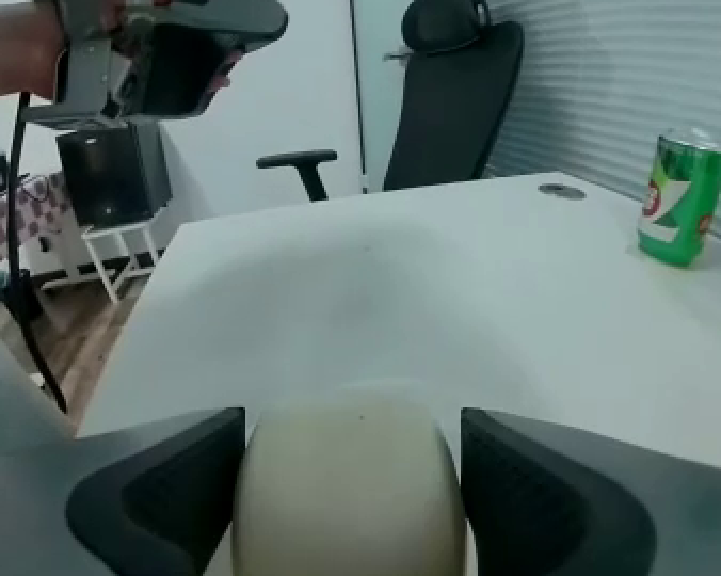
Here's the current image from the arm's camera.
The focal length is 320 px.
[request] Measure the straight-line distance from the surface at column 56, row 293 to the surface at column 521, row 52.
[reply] approximately 102.9 inches
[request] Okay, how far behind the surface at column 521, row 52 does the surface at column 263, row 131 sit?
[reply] approximately 50.7 inches
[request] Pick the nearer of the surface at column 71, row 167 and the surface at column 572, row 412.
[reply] the surface at column 572, row 412
